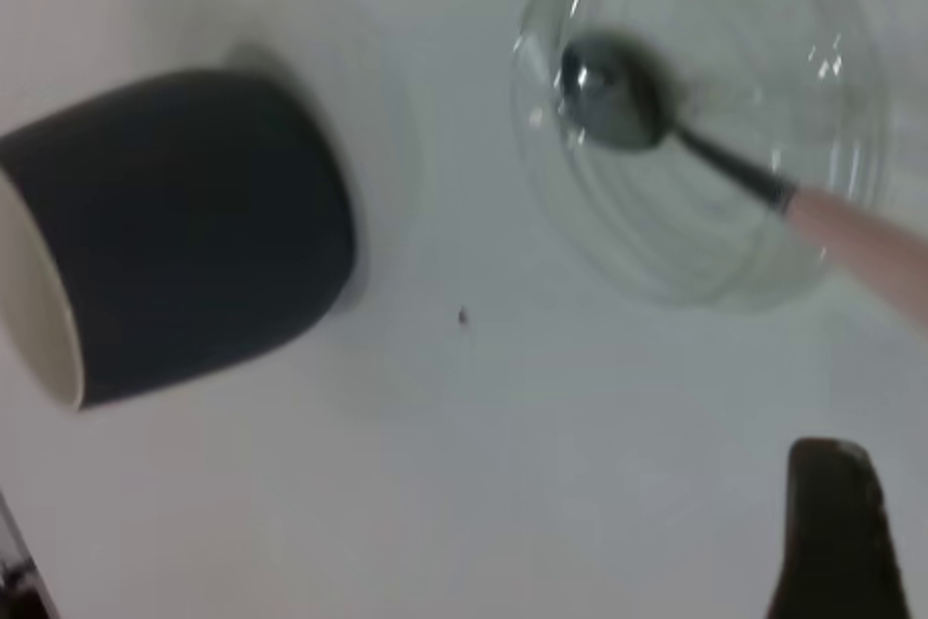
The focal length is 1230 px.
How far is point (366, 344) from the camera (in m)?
0.410
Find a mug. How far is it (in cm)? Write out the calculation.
Pixel: (174, 233)
Endpoints: (118, 92), (211, 371)
Size in the image = √((211 − 118)² + (371 − 92)²) = 294 px
Real size ≈ 8.7 cm
Depth = focal length × real size ÷ size in the image = 1230 × 8.7 ÷ 294 = 36.4 cm
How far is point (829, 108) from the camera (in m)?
0.241
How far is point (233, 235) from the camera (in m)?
0.355
